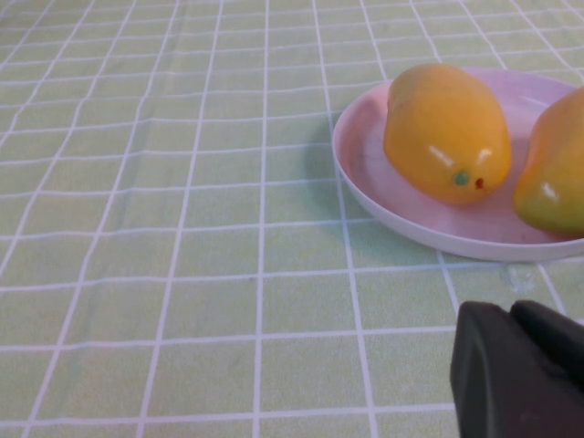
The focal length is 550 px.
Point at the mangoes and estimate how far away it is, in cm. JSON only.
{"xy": [446, 132], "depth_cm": 28.9}
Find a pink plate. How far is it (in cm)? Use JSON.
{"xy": [365, 174], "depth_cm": 35.2}
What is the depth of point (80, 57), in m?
0.518
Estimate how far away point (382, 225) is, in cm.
32.0
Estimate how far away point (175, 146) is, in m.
0.396
